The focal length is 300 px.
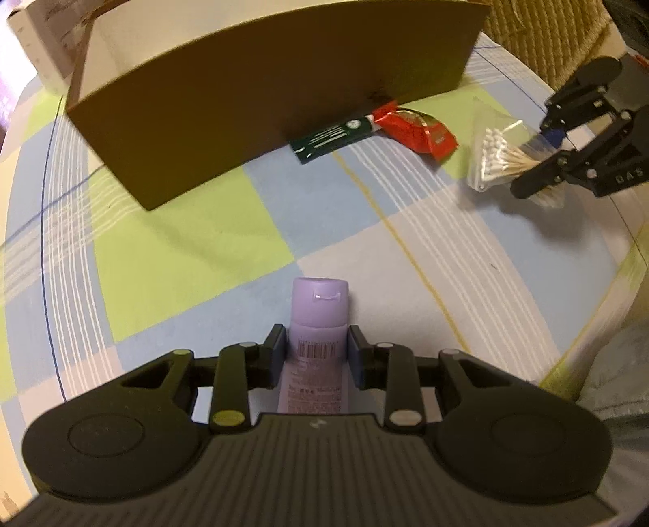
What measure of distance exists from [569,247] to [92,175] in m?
0.460

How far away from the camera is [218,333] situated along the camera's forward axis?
181 millimetres

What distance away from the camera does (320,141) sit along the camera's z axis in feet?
0.755

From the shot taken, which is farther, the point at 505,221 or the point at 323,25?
the point at 505,221

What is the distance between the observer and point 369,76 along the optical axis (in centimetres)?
20.7

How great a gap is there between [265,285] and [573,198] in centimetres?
31.4

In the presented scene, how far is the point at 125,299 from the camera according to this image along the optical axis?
7.37 inches

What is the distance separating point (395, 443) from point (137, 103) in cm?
18.8

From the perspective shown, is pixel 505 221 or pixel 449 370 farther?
pixel 505 221

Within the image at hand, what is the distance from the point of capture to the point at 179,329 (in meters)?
0.181

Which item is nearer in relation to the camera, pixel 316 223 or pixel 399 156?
pixel 316 223

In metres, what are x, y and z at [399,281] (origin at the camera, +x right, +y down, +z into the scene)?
(0.054, 0.015, 0.196)

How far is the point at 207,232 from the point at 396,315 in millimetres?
142

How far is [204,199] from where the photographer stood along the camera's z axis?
217mm

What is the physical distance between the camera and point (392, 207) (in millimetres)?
216

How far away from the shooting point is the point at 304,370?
13.7 cm

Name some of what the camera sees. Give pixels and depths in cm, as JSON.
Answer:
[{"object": "red foil packet", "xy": [414, 128], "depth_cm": 21.9}, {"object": "dark green tube", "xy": [333, 136], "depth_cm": 23.1}, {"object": "checked cloth", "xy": [183, 251], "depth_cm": 20.1}, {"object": "lilac tube", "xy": [319, 324], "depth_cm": 14.0}]

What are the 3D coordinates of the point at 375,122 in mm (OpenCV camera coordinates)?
(48, -113, 232)
